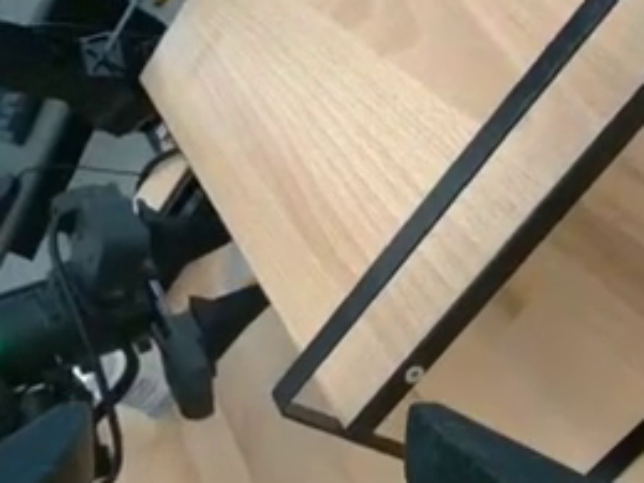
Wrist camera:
**Question:** Estimate the real-world distance between the spot at (613,293) and the spot at (390,318).
**Answer:** 0.180 meters

**Question:** Estimate the real-world distance between the spot at (407,162) and the spot at (429,256).
**Answer:** 0.073 meters

**Question:** Estimate the real-world distance between the spot at (278,53) and the spot at (55,132).
**Answer:** 0.653 meters

**Question:** nearer the camera? the spot at (365,174) or the spot at (429,256)
**Answer:** the spot at (429,256)

**Question:** Would the spot at (278,53) be farther from the viewpoint than the spot at (407,162)?
**Answer:** yes

